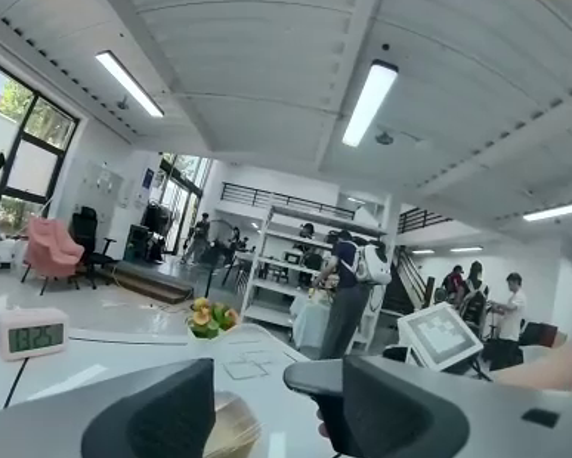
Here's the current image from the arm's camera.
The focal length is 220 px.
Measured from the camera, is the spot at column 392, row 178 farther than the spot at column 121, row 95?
Yes

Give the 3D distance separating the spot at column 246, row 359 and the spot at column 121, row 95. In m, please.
3.86 m

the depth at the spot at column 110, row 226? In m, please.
3.30 m

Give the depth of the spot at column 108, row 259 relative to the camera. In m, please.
2.88 m

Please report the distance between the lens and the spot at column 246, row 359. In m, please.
0.50 m

